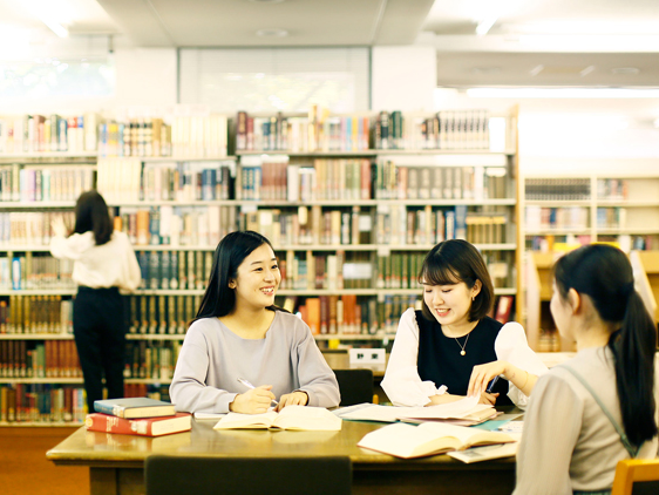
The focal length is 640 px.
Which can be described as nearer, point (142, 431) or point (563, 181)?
point (142, 431)

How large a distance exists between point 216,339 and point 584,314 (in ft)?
3.96

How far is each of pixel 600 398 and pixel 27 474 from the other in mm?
3627

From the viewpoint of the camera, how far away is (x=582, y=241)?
28.1 ft

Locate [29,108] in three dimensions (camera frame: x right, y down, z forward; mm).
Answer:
(-2823, -1309, 6020)

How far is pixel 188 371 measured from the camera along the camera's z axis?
205 centimetres

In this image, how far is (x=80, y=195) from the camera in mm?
4695

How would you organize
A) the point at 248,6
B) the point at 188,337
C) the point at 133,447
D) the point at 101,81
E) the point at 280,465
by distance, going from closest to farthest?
the point at 280,465 → the point at 133,447 → the point at 188,337 → the point at 248,6 → the point at 101,81

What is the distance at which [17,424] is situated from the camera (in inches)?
193

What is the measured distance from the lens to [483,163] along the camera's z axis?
5663 mm

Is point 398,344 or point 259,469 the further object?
point 398,344

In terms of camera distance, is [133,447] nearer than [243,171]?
Yes

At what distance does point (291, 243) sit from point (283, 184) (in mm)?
449

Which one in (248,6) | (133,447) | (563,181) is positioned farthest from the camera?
(563,181)

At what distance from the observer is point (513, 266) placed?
4950 millimetres

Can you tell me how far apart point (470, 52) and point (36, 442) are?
197 inches

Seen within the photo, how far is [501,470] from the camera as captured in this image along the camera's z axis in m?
1.49

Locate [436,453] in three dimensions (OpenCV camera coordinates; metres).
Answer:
(0.25, 0.47, 1.47)

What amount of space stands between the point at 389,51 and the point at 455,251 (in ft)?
13.4

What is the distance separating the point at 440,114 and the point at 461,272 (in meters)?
2.98

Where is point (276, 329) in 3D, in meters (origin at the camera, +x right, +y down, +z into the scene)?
(-0.18, 0.28, 2.20)

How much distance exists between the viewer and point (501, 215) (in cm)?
492

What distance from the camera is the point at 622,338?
52.0 inches
